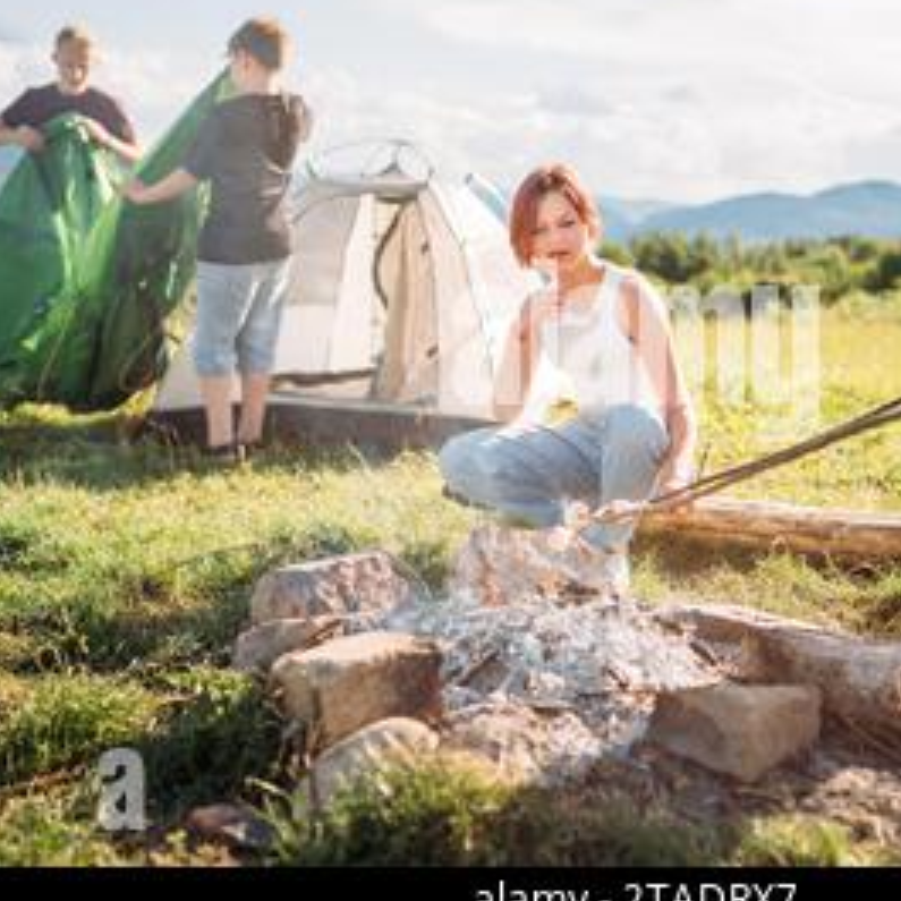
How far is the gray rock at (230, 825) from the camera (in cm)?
307.4
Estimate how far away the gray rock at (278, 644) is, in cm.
384.6
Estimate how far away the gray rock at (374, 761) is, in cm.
302.1
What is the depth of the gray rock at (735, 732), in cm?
322.5
